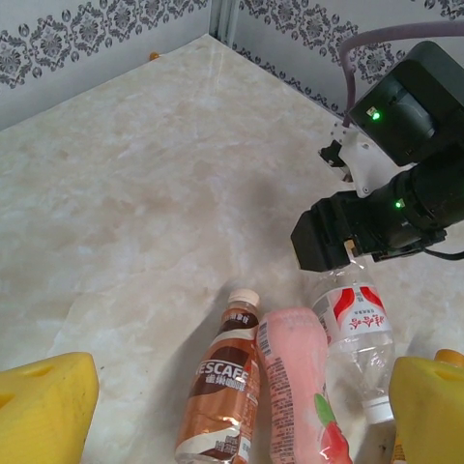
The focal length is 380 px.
Is 'go left' good advice for getting the gripper to the pink bottle near (306, 435), judging by the camera view?
=> No.
From the camera's view, to catch the pink bottle near (306, 435) before it topples sideways into the cap near (452, 355), put the support on its right or left side?
=> Right.
In a pixel editor, which arrow, right or left, would you hold to drag a marker placed on the cap near (452, 355) over to the brown-label bottle near (216, 432)?
=> Left.
